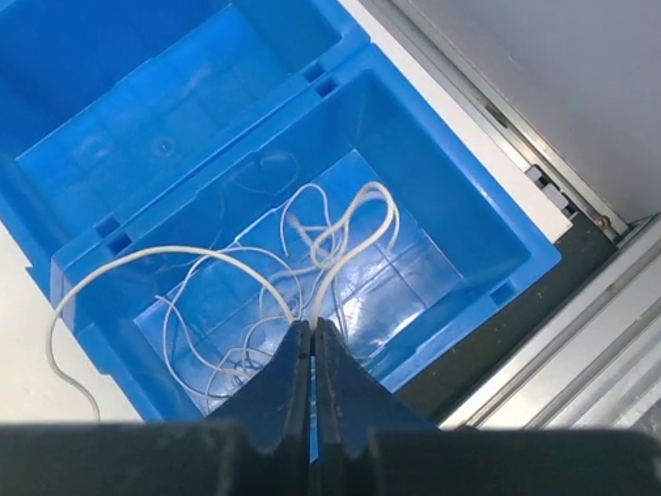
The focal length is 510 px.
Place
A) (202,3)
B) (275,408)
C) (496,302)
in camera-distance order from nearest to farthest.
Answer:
(275,408) → (496,302) → (202,3)

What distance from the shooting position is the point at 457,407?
1.157 feet

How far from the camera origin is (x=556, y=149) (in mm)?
416

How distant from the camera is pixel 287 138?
0.280m

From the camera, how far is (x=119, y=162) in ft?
1.231

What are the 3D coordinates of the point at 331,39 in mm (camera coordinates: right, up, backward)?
(1, 117, -292)

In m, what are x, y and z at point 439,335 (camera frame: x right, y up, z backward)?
(0.053, -0.043, -0.251)

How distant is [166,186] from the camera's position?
0.854ft

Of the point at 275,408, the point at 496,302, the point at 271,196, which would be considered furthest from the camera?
the point at 271,196

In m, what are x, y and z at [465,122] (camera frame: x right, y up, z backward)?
(0.104, 0.097, -0.402)

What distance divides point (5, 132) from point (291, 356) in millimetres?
334

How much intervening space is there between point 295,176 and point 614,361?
0.844 feet

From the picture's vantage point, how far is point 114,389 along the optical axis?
347mm

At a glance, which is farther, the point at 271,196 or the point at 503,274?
the point at 271,196

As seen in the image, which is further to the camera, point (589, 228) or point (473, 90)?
point (473, 90)

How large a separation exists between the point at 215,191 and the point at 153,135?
138 millimetres

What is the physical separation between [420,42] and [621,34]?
0.155 m

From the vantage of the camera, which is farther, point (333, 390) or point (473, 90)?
point (473, 90)

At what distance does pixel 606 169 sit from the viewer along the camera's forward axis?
39.2cm

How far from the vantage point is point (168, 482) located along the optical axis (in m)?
0.031

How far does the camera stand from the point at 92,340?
29.9 centimetres

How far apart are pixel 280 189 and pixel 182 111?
108 mm

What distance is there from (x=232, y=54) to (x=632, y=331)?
0.356 metres
